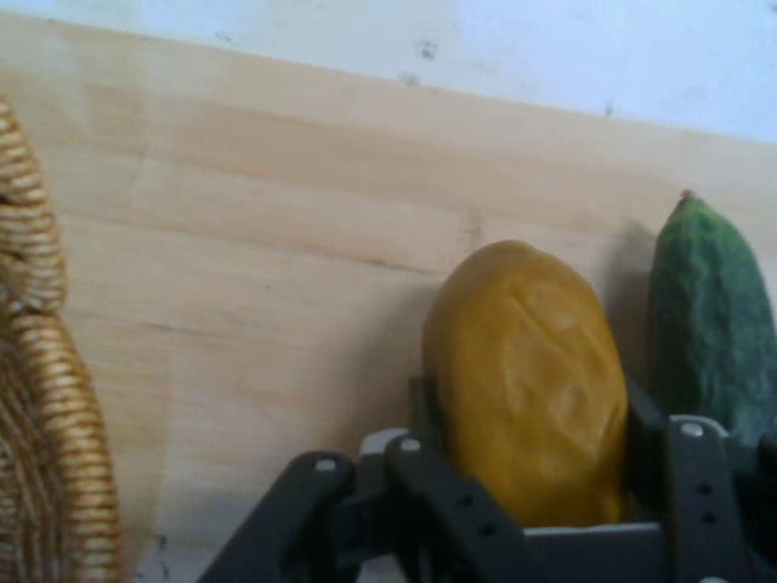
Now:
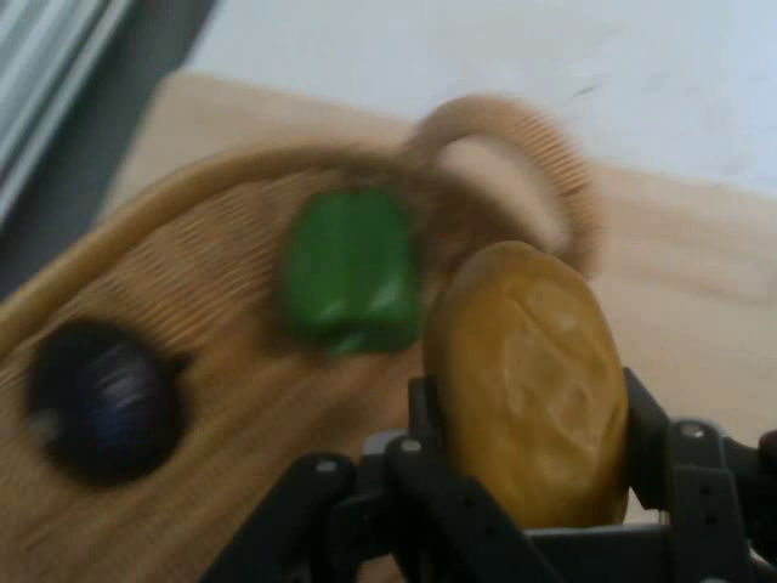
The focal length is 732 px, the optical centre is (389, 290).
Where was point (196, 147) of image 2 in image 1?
out of view
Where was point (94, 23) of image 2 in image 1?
out of view
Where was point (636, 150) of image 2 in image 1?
[296, 40]
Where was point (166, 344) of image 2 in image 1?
out of view
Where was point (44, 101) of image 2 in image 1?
out of view
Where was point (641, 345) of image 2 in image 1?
[311, 357]
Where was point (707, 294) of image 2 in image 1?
[407, 263]
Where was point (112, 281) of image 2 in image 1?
out of view
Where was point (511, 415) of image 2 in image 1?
moved
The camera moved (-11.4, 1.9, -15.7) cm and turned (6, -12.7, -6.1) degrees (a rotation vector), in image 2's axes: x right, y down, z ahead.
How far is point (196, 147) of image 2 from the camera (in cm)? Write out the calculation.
Match in image 1: out of view, so can't triangulate
Estimated depth ~ 46.9 cm
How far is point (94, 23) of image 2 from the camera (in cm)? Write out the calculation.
Match in image 1: out of view, so can't triangulate
Estimated depth ~ 50.8 cm
